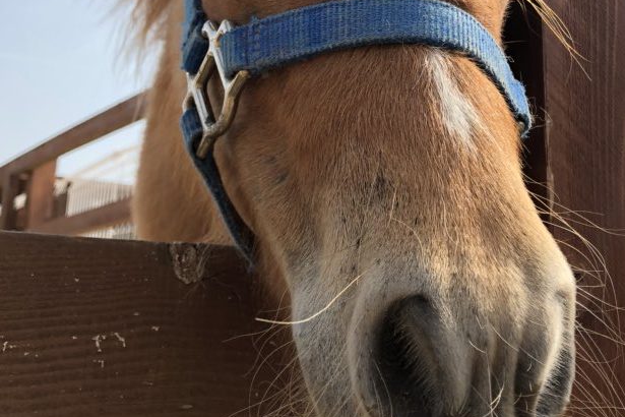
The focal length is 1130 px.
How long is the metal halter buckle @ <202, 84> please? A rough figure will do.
6 centimetres
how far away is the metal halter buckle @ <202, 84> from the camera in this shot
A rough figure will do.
51 centimetres
